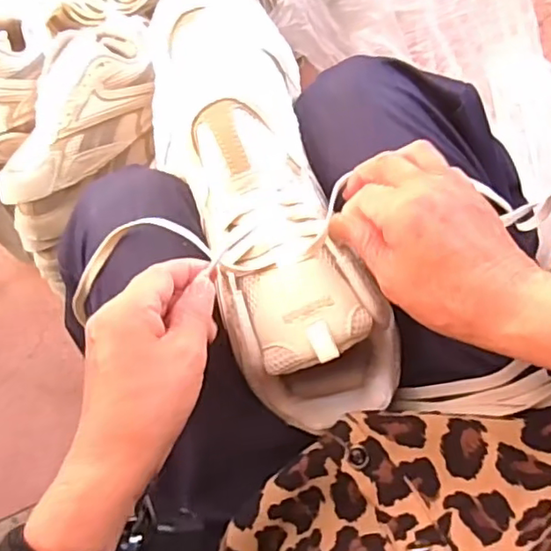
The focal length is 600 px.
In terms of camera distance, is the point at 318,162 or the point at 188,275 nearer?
the point at 188,275

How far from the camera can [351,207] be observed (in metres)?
0.338

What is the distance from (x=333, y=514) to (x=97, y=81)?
1.501ft

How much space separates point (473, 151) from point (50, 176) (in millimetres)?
421

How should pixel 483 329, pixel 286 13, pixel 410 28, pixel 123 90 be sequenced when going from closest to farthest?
pixel 483 329, pixel 123 90, pixel 286 13, pixel 410 28

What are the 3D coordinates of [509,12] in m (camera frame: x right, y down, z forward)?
(0.332, -0.374, 0.825)

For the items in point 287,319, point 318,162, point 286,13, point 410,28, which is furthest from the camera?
point 410,28

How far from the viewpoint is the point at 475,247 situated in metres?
0.292

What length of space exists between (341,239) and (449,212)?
71mm

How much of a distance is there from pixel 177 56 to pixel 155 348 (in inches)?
10.12

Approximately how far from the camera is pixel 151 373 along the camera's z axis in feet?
0.936

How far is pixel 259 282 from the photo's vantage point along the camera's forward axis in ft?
1.143

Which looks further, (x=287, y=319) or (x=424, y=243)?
(x=287, y=319)

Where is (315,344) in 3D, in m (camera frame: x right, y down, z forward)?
(0.021, 0.037, 0.325)

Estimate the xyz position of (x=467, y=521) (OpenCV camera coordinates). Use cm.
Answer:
(9.3, 11.9, 29.8)

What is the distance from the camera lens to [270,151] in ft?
1.198

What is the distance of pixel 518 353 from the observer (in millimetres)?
280

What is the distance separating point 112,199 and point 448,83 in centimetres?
24.5

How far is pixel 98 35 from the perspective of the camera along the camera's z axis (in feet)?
2.094

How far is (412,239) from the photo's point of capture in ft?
0.956

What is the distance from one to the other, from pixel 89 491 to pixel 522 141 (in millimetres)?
677

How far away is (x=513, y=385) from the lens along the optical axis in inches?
13.96

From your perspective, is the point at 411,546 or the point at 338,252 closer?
the point at 411,546
